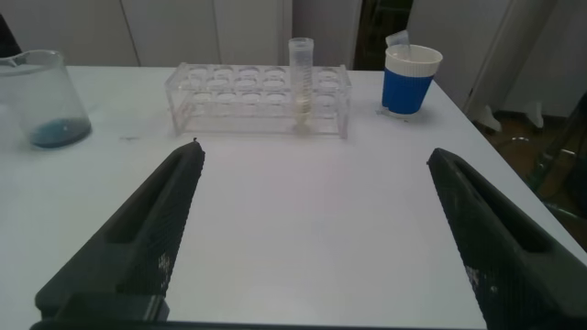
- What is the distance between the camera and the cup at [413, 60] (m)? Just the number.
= 0.43
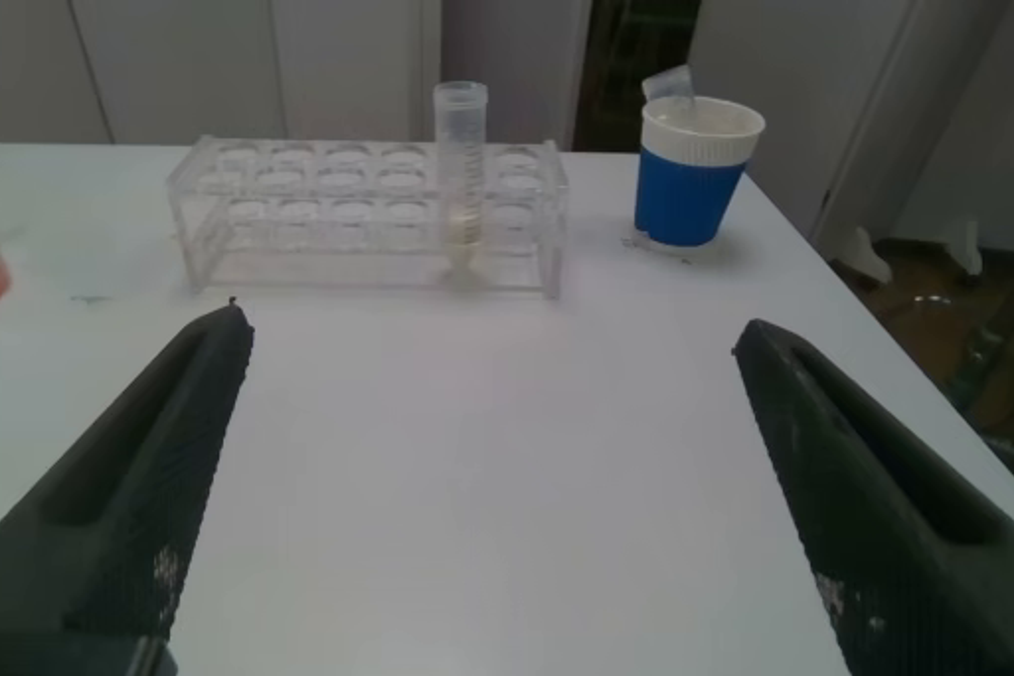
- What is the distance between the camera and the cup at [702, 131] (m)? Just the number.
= 0.43
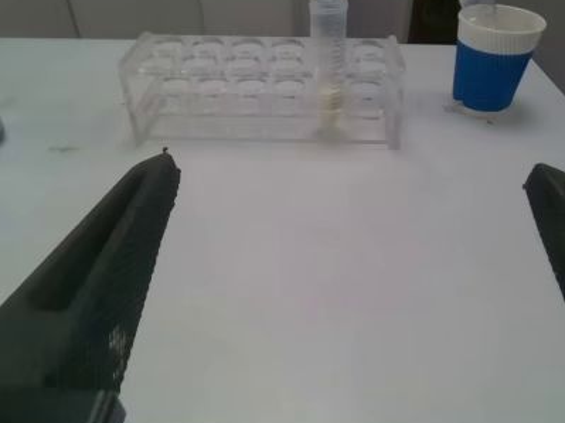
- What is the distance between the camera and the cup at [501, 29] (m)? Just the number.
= 0.43
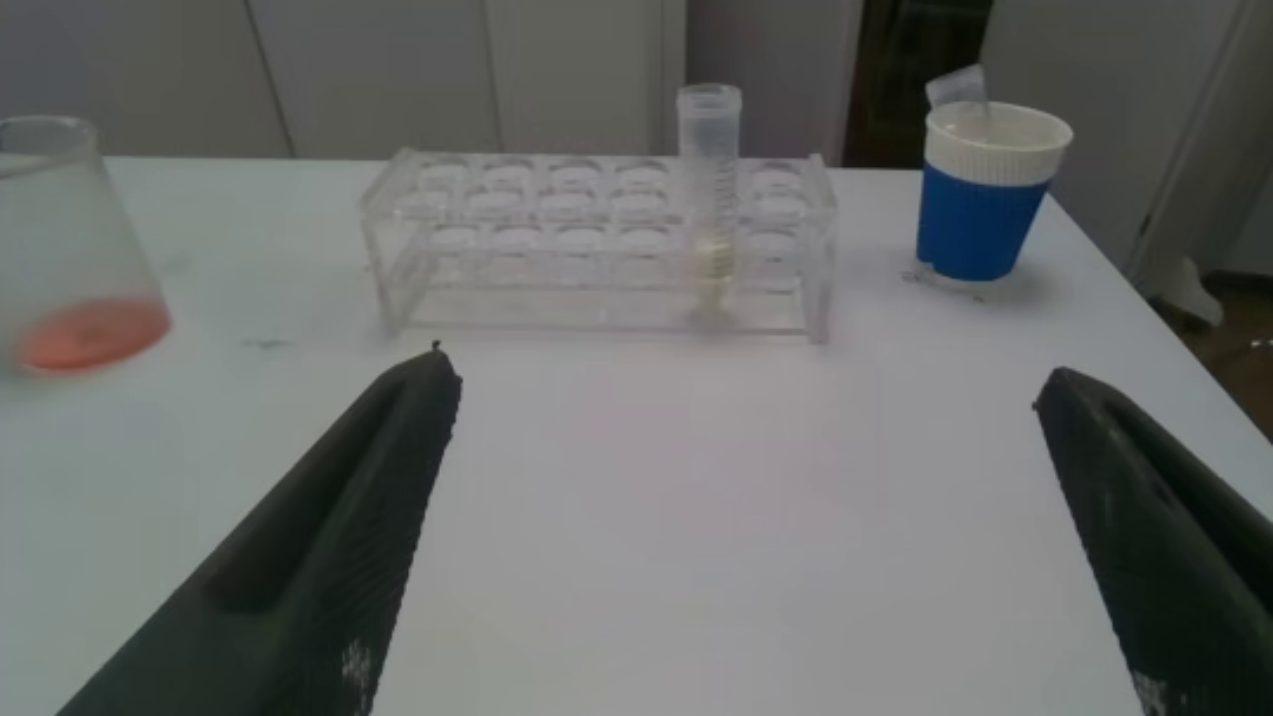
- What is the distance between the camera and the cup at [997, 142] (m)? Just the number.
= 0.43
